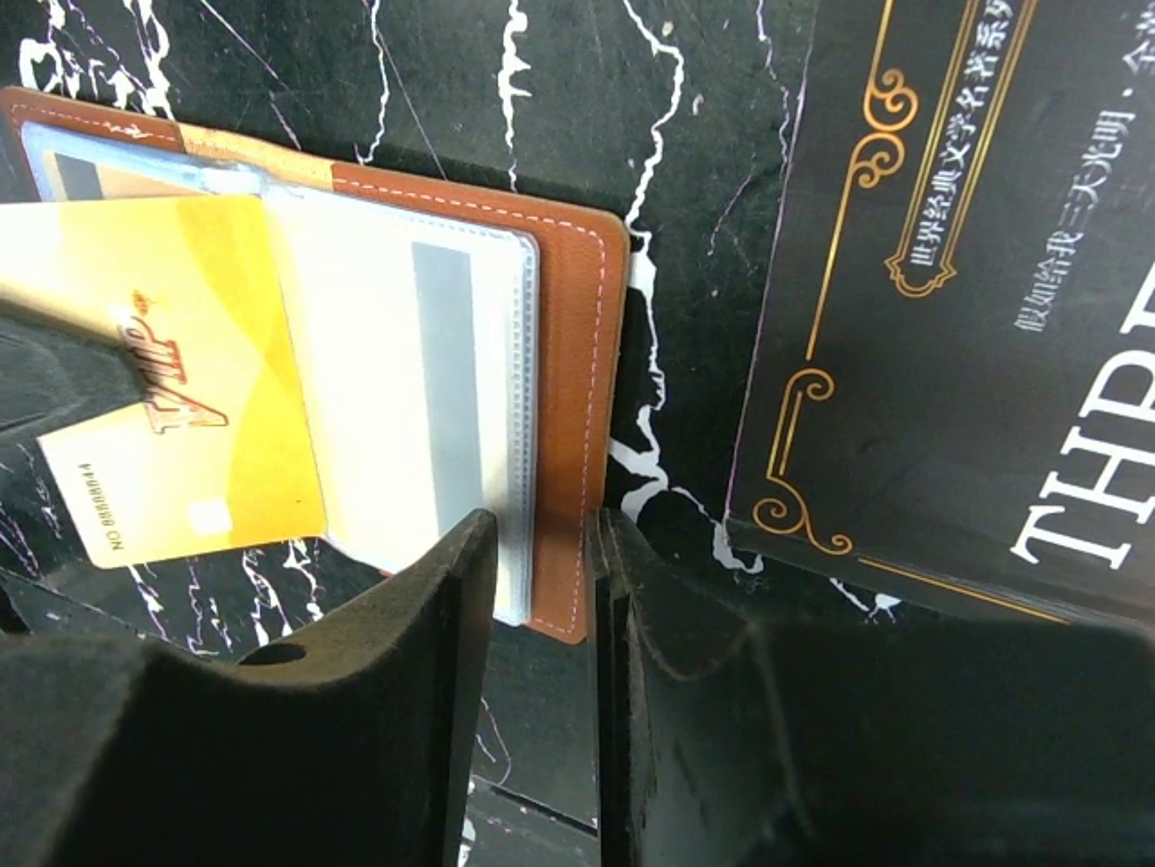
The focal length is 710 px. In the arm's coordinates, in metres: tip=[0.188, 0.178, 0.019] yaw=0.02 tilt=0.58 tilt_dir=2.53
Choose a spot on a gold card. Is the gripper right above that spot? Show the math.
Gold card: pixel (203, 468)
Going straight down, the gripper lands at: (541, 518)
Offset right in the picture ≈ -0.077 m
Offset up in the picture ≈ 0.001 m
Picture right, in the arm's axes = (cos(yaw), sin(yaw)) = (cos(0.02), sin(0.02)) = (1.000, 0.020)
Picture up, in the arm's axes = (-sin(yaw), cos(yaw)) = (-0.020, 1.000)
Move = offset right * picture right + offset up * picture up = -0.077 * (1.000, 0.020) + 0.001 * (-0.020, 1.000) = (-0.077, -0.001) m
New position = tip + move = (0.188, 0.178) + (-0.077, -0.001) = (0.111, 0.177) m
Length of the move = sqrt((-0.077)^2 + (-0.001)^2) = 0.077 m
Lined up (within 0.02 m)? 0.077 >= 0.02, so no
